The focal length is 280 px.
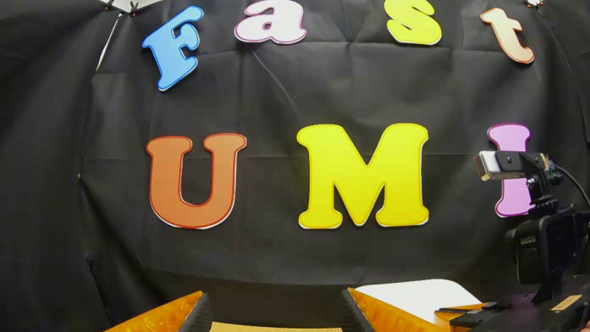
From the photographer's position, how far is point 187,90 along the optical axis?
2.546ft

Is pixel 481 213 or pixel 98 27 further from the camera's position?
pixel 98 27

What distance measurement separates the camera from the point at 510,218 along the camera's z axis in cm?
55.0

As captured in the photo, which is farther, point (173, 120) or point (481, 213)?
point (173, 120)

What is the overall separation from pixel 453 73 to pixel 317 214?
64.3cm

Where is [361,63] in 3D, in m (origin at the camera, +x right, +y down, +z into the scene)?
(0.191, -0.337, 0.714)

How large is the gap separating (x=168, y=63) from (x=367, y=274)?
99.1cm

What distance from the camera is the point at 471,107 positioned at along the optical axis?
0.66 meters

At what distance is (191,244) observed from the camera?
0.66m

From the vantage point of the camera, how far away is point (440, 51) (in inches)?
27.65

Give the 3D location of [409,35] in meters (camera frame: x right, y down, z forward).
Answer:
(0.373, -0.486, 0.731)

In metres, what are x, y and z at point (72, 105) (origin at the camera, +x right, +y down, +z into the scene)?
(-0.790, -0.267, 0.707)

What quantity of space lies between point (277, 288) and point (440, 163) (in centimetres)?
56.8

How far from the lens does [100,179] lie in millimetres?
729

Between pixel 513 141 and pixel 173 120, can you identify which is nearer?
pixel 513 141

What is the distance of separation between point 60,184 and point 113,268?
0.36 metres

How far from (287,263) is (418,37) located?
868 millimetres

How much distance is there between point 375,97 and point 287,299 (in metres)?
0.65

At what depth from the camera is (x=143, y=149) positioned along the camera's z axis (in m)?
0.74

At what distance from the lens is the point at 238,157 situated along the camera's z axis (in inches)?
27.55

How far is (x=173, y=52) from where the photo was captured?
0.82 metres
